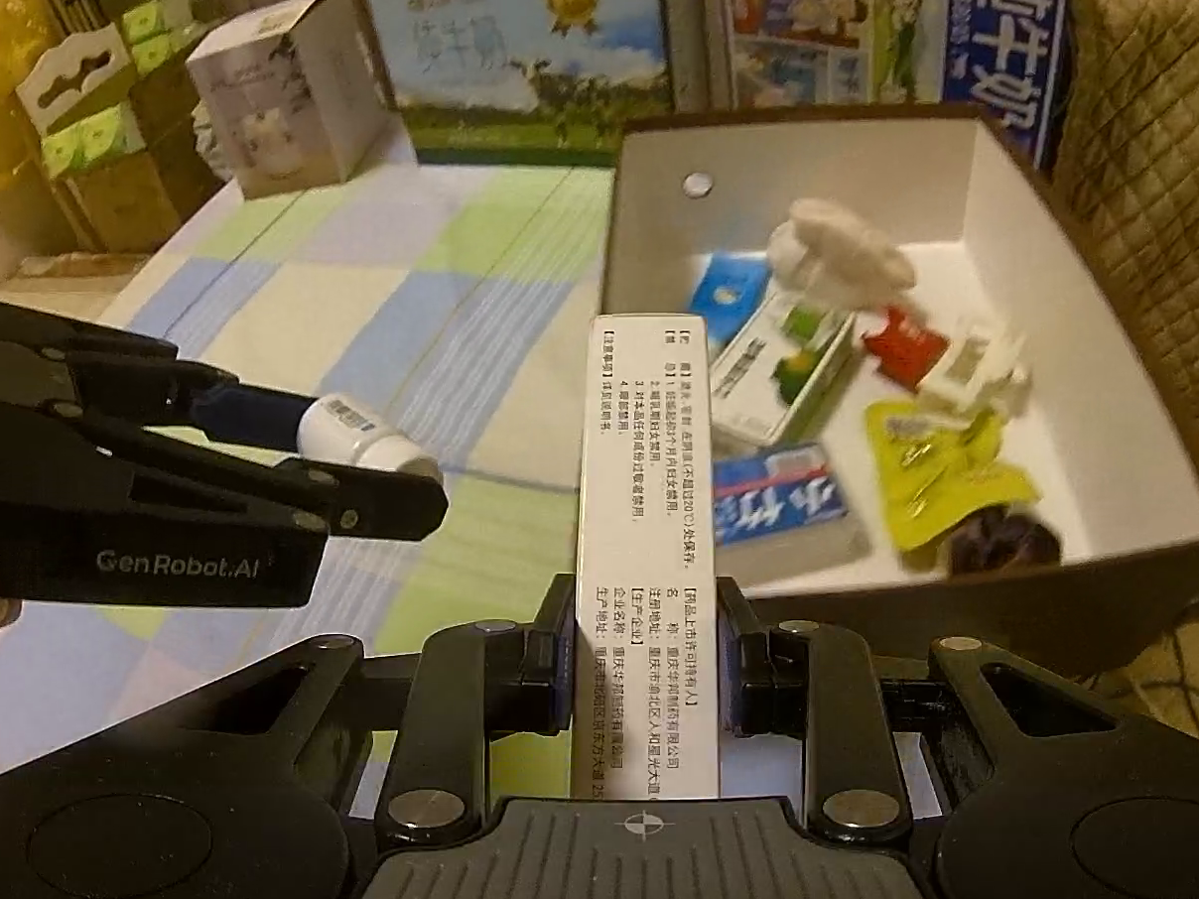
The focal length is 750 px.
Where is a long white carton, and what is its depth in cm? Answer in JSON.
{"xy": [646, 712], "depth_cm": 11.2}
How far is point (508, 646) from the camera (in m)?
0.10
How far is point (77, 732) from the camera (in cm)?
31.2
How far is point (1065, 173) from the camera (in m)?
0.54
